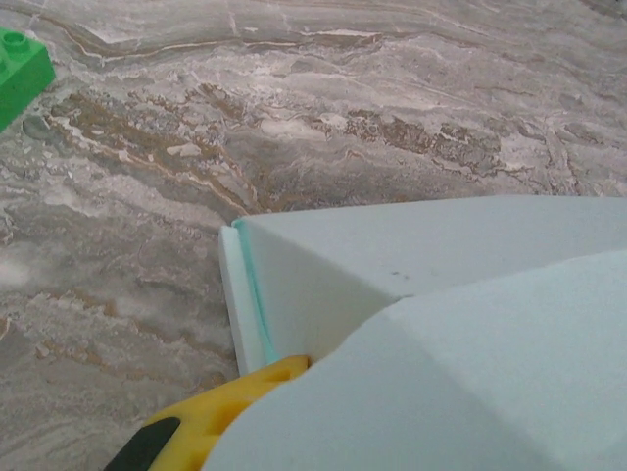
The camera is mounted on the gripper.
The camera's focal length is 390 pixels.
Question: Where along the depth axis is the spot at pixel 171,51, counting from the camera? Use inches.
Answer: Maybe 8.9 in.

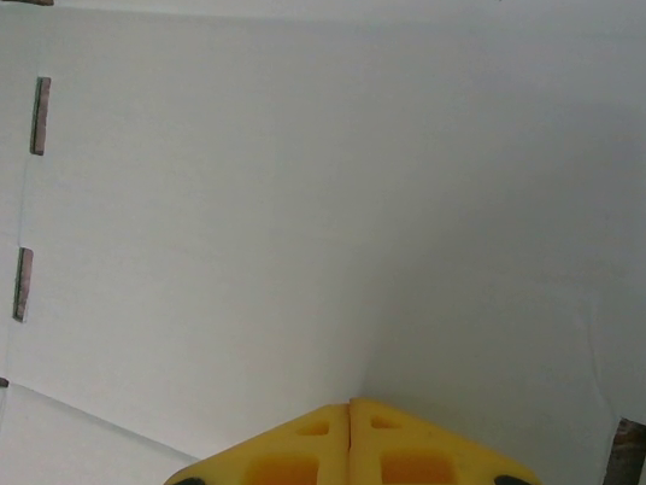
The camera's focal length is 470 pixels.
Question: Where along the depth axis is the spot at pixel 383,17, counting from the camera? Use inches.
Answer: Maybe 3.6 in.

